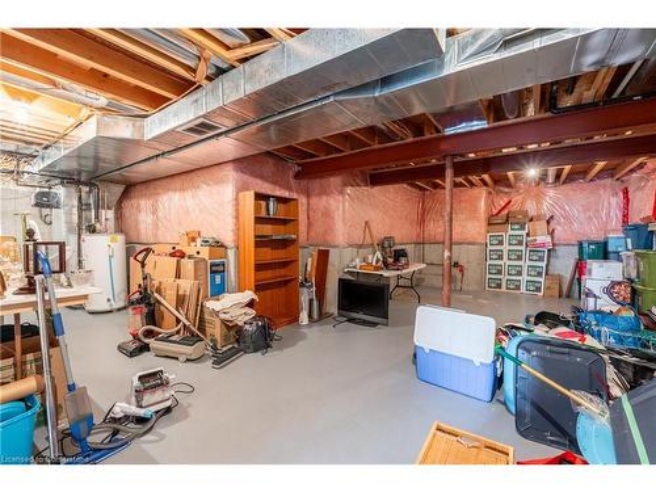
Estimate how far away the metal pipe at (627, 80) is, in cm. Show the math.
Endpoints: (641, 59), (613, 98)
Physical size ≈ 37.2 cm
Apparent size = √((641 − 613)² + (98 − 59)²) = 48 px
Focal length ≈ 290 px
Depth = focal length × physical size / apparent size = 290 × 37.2 / 48 = 224.8 cm
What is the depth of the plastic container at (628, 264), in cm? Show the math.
Endpoints: (627, 251), (632, 280)
Physical size ≈ 38.4 cm
Apparent size = √((632 − 627)² + (280 − 251)²) = 29 px
Depth = focal length × physical size / apparent size = 290 × 38.4 / 29 = 384.0 cm
